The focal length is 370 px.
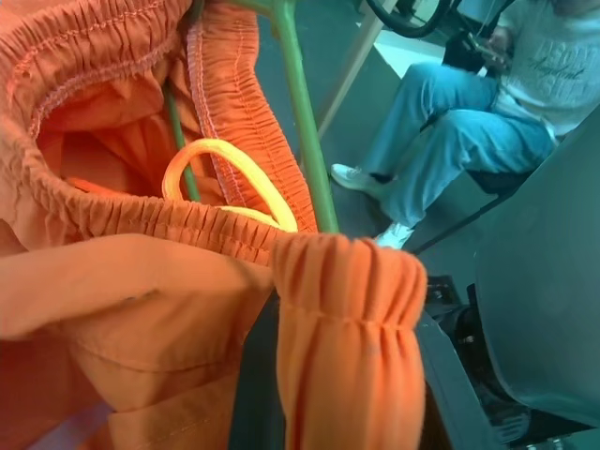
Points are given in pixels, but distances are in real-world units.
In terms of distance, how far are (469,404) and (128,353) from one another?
0.07 metres

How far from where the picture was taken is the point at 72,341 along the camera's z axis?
84mm

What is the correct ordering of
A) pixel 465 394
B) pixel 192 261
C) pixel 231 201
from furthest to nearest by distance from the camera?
pixel 231 201
pixel 192 261
pixel 465 394

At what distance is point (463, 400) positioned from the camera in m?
0.06

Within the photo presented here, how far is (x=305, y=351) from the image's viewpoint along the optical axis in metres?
0.06

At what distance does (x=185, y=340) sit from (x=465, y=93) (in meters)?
1.27

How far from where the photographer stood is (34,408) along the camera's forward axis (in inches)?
5.33

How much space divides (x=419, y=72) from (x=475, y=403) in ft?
3.91

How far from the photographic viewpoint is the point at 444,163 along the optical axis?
42.65 inches

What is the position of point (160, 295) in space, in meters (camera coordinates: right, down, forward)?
(-0.030, 0.015, 0.080)

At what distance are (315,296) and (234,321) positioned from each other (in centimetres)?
3.4

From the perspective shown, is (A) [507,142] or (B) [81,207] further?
(A) [507,142]

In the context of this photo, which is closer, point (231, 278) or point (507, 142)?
point (231, 278)

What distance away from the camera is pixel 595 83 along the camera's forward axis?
1008 mm

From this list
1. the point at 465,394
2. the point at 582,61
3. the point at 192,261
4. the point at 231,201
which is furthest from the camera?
the point at 582,61

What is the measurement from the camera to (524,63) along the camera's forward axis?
3.648 feet

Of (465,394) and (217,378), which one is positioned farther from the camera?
(217,378)

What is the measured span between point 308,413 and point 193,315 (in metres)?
0.04

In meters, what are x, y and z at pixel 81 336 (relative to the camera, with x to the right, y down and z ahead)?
(-0.049, 0.025, 0.082)

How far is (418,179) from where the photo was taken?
1141 mm

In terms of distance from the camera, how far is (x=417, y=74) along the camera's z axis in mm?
1100

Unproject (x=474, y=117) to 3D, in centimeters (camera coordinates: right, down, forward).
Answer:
(49.8, -30.9, 104.4)
